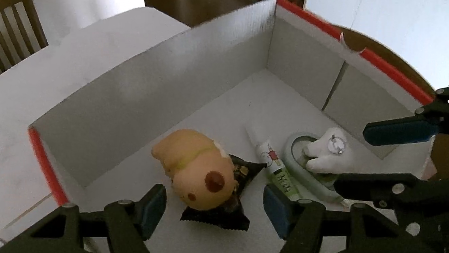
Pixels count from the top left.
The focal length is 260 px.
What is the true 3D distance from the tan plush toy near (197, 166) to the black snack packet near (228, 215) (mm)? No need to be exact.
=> Approx. 52 millimetres
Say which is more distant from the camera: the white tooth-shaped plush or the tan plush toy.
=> The white tooth-shaped plush
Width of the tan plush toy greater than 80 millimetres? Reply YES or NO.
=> NO
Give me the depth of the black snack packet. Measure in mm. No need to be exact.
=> Approx. 187 millimetres
